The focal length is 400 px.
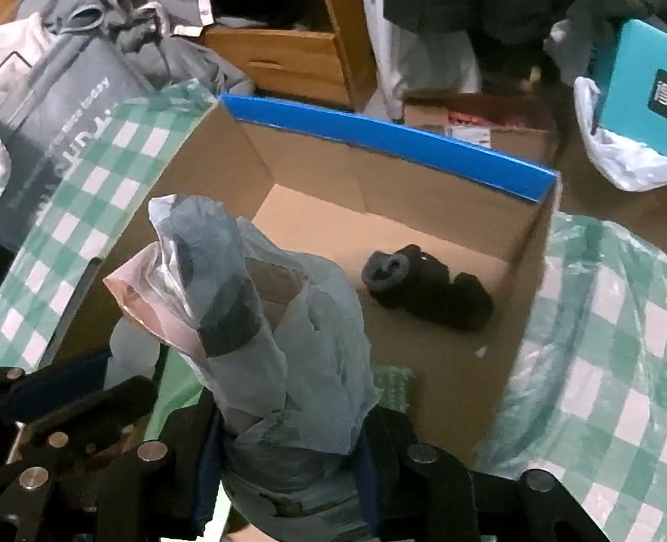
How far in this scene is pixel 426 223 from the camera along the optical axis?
28.3 centimetres

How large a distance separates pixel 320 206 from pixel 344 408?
0.828 feet

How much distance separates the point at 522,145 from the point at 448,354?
0.466 metres

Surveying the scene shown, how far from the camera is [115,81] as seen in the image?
46.1 centimetres

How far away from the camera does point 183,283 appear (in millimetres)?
76

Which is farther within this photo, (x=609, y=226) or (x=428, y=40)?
(x=428, y=40)

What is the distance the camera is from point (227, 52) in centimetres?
78.5

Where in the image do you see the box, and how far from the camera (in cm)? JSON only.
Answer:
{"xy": [386, 132], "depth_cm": 21.1}

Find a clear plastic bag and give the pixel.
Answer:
(264,314)

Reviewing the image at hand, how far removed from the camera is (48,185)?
1.429 feet

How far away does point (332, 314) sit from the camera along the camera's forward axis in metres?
0.098

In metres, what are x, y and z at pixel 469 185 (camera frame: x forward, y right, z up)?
(0.216, 0.079, 0.048)

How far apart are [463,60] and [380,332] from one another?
612mm

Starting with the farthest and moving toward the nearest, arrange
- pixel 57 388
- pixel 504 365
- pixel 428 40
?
pixel 428 40, pixel 504 365, pixel 57 388

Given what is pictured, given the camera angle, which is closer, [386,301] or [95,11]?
[386,301]

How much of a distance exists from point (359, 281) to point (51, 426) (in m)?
0.229

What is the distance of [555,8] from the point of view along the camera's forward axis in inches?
13.72

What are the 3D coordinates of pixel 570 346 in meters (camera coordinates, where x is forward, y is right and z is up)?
(0.229, 0.160, -0.049)

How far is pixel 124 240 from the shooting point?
0.736 ft
